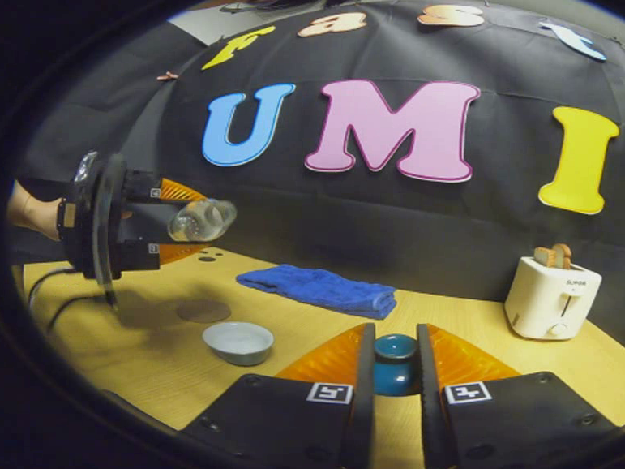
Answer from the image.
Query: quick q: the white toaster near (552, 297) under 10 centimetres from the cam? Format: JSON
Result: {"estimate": false}
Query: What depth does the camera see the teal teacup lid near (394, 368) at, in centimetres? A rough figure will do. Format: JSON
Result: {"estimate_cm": 10}
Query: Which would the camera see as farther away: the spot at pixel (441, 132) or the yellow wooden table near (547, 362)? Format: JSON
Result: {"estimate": "spot at pixel (441, 132)"}
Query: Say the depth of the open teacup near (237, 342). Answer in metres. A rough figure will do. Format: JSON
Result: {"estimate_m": 0.28}
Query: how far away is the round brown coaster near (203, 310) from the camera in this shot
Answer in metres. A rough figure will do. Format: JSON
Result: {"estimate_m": 0.39}
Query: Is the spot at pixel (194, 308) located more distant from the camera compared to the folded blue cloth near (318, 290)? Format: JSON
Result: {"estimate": false}
